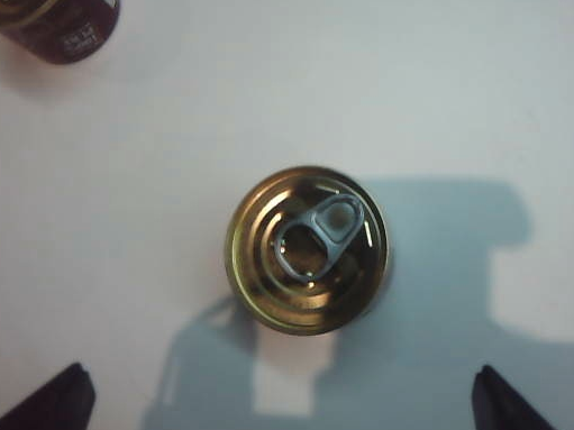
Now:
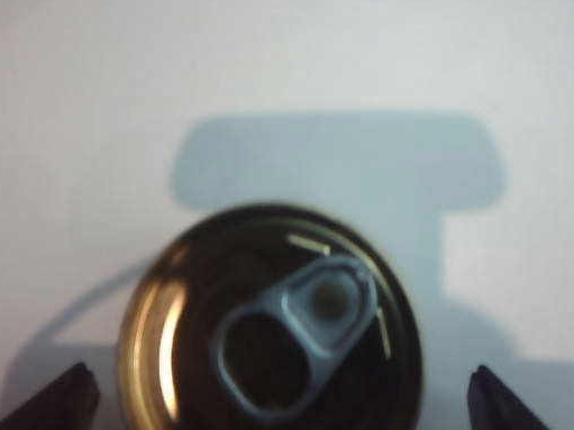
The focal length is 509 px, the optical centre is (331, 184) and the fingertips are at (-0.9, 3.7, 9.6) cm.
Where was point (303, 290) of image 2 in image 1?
[324, 212]
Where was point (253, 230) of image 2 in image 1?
[297, 182]
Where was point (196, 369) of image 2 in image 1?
[267, 256]
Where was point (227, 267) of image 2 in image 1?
[283, 202]
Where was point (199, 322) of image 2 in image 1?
[270, 234]
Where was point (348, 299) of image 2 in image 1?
[349, 216]
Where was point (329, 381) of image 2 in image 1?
[338, 259]
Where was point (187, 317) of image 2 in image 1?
[263, 230]
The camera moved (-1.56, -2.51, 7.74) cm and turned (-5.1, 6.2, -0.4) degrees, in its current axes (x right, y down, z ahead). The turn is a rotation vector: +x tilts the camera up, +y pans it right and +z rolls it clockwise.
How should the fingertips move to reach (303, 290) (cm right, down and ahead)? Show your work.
Match in image 1: (324, 212)
Lens distortion: small
Corrected for the turn = (324, 212) rotated by (5.1, -6.2, 0.4) degrees = (269, 166)
Shift in y = 166 - 290 = -124 px
Pixels from centre = 166 - 184 = -18 px
Depth = (focal length · move down - pixels from centre · move ahead) / shift = (509 · (-2.51) - (-18) · 7.74) / (-124) = (-1277.59 - (-139.32)) / (-124) = -1138.27 / (-124) = 9.2 cm
Right of the camera = (x - centre x) · depth / focal length = (303 - 331) · 9.2 / 509 = -0.5 cm
Down from the camera = (y - centre y) · depth / focal length = (290 - 184) · 9.2 / 509 = 1.9 cm
Offset = (right, down, depth) - fingertips = (-0.5, 1.9, 9.2) - (-0.9, 3.7, 9.6) = (0.4, -1.8, -0.4) cm
Between the fingers? maybe
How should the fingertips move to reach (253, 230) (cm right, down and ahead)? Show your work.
Match in image 1: (297, 182)
Lens distortion: small
Corrected for the turn = (297, 182) rotated by (5.1, -6.2, 0.4) degrees = (241, 136)
Shift in y = 136 - 230 = -94 px
Pixels from centre = 136 - 184 = -48 px
Depth = (focal length · move down - pixels from centre · move ahead) / shift = (509 · (-2.51) - (-48) · 7.74) / (-94) = (-1277.59 - (-371.52)) / (-94) = -906.07 / (-94) = 9.6 cm
Right of the camera = (x - centre x) · depth / focal length = (253 - 331) · 9.6 / 509 = -1.5 cm
Down from the camera = (y - centre y) · depth / focal length = (230 - 184) · 9.6 / 509 = 0.9 cm
Offset = (right, down, depth) - fingertips = (-1.5, 0.9, 9.6) - (-0.9, 3.7, 9.6) = (-0.6, -2.8, 0.0) cm
Between the fingers? no
